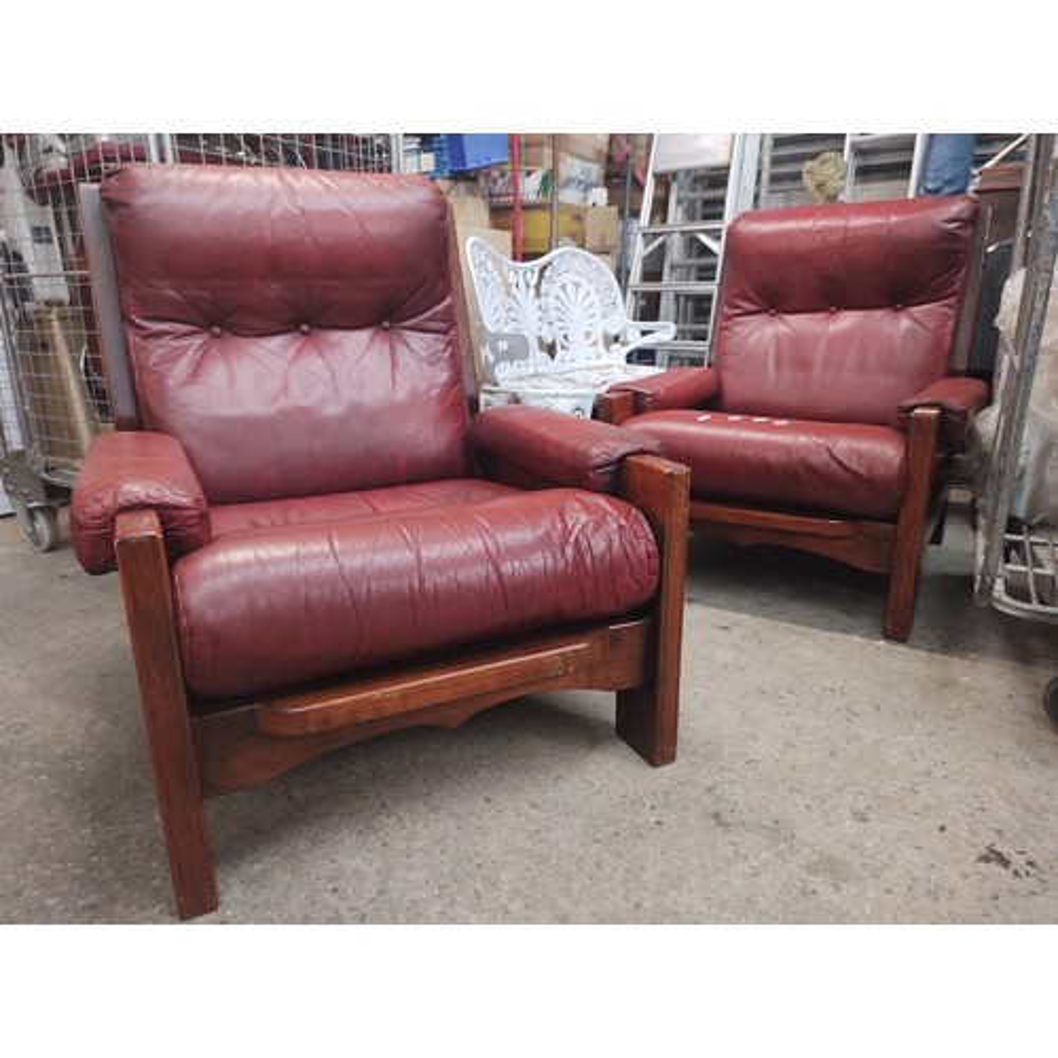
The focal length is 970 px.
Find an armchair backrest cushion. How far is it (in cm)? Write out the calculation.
Location: (290, 326)
Opposite edges: (104, 183), (468, 458)
Size in the image = √((468 - 104)² + (458 - 183)²) = 456 px
Physical size ≈ 75.5 cm
Depth = focal length · physical size / size in the image = 970 · 75.5 / 456 = 160.6 cm
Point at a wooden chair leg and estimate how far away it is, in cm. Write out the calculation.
Location: (163, 707)
Opposite edges: (134, 513), (197, 915)
Size in the image = √((197 - 134)² + (915 - 513)²) = 407 px
Physical size ≈ 46.9 cm
Depth = focal length · physical size / size in the image = 970 · 46.9 / 407 = 111.8 cm
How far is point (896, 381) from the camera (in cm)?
207.3
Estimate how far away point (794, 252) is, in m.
2.183
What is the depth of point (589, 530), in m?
1.303
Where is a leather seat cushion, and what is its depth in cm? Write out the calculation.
Location: (403, 587)
Opposite edges: (178, 625), (652, 540)
Size in the image = √((652 - 178)² + (625 - 540)²) = 482 px
Physical size ≈ 59.4 cm
Depth = focal length · physical size / size in the image = 970 · 59.4 / 482 = 119.5 cm
